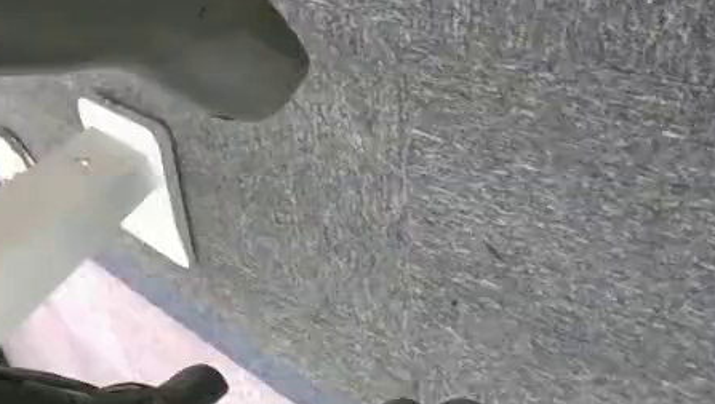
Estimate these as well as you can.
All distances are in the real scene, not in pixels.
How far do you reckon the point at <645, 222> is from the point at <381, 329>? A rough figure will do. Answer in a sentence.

The real-world distance between the point at <645, 222> and the point at <381, 329> is approximately 0.47 metres.

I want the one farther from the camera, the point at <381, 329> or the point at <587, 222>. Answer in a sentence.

Between the point at <381, 329> and the point at <587, 222>, the greater distance from the camera belongs to the point at <381, 329>.

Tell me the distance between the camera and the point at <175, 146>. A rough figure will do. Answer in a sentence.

Measured from the camera, the point at <175, 146> is 1.20 metres away.

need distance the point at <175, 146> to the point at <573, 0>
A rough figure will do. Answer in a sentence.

The distance from the point at <175, 146> to the point at <573, 0> is 0.77 metres.

